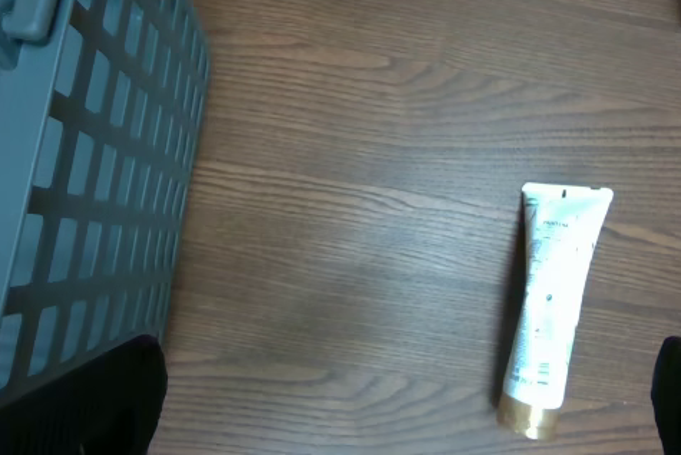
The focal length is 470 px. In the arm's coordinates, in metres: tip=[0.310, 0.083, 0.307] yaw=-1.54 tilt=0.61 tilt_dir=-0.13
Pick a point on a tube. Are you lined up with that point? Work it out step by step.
Tube: pixel (564, 208)
Spot straight below the gripper: (359, 287)
Gap right in the image ~ 0.173 m
Gap up in the image ~ 0.069 m
Image right, in the arm's axes = (cos(yaw), sin(yaw)) = (cos(-1.54), sin(-1.54)) = (0.031, -1.000)
Image up, in the arm's axes = (-sin(yaw), cos(yaw)) = (1.000, 0.031)
Move = gap right * image right + gap up * image up = 0.173 * (0.031, -1.000) + 0.069 * (1.000, 0.031) = (0.074, -0.171) m
Target = tip + move = (0.310, 0.083) + (0.074, -0.171) = (0.384, -0.088) m
Distance to move = sqrt(0.074**2 + (-0.171)**2) = 0.186 m
Lined up (within 0.02 m)? 0.186 >= 0.02, so no
